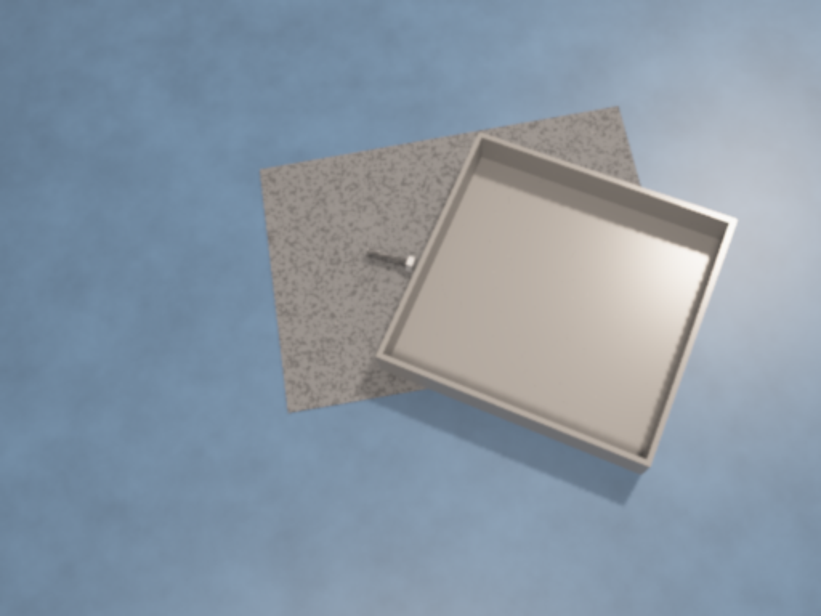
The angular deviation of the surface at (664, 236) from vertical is 90°.
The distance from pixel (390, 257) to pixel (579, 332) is 0.165 m.
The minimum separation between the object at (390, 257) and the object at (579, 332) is 0.008 m.
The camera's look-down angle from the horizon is 70°.
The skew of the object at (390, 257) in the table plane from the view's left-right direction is 18°.
